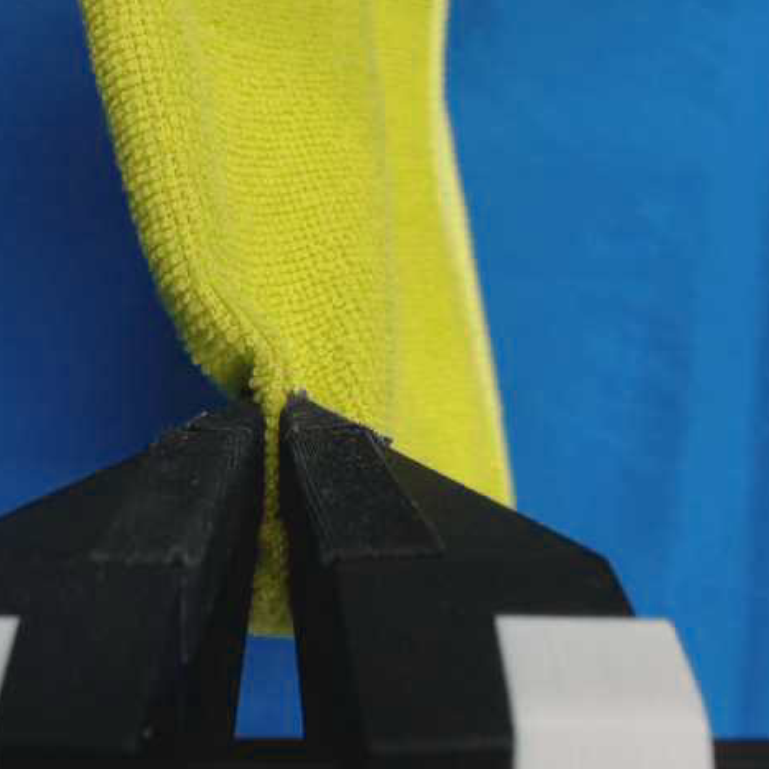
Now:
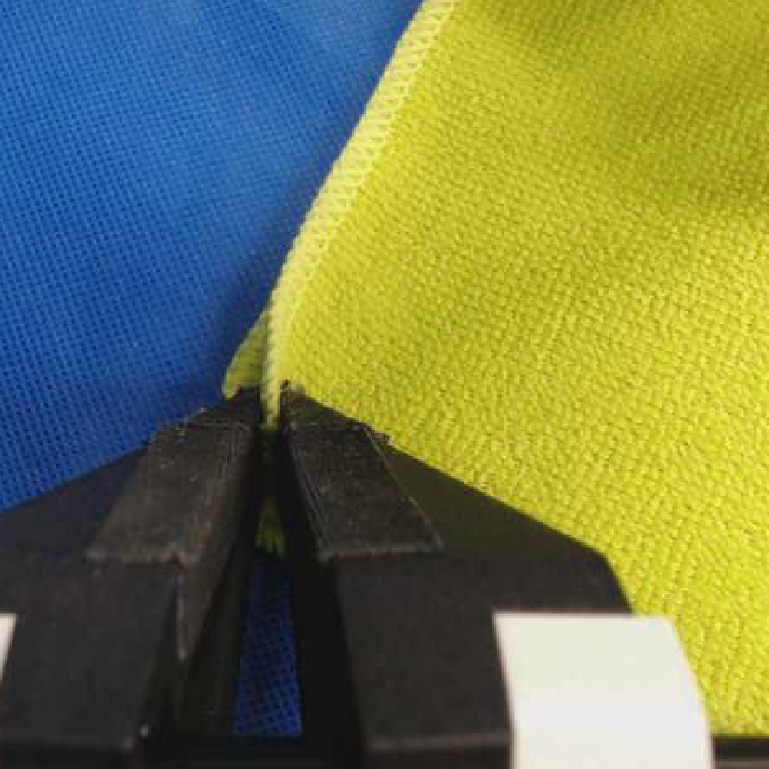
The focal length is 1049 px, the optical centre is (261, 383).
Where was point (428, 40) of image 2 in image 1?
out of view
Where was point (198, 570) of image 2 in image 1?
on the gripper
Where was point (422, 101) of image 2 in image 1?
out of view
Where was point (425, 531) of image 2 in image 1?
on the gripper
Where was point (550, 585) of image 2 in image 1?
on the gripper
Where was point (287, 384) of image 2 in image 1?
moved
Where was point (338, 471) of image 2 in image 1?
on the gripper
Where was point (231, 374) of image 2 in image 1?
moved
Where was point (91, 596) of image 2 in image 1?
on the gripper
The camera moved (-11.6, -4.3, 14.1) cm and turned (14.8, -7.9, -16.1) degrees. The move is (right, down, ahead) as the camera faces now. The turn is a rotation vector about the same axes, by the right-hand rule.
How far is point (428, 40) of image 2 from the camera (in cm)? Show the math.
Match in image 1: out of view, so can't triangulate
Depth: about 18.3 cm
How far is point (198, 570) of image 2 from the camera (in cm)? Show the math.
Match in image 1: it moves with the camera, so can't triangulate
Depth: about 9.7 cm
